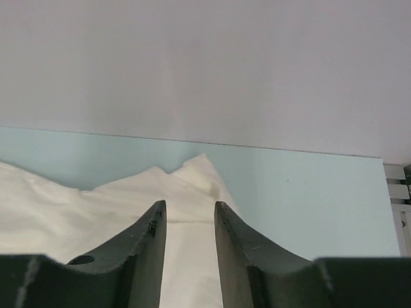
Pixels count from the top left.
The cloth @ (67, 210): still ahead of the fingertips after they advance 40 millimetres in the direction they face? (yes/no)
yes
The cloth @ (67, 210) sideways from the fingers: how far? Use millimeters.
left: 145 millimetres
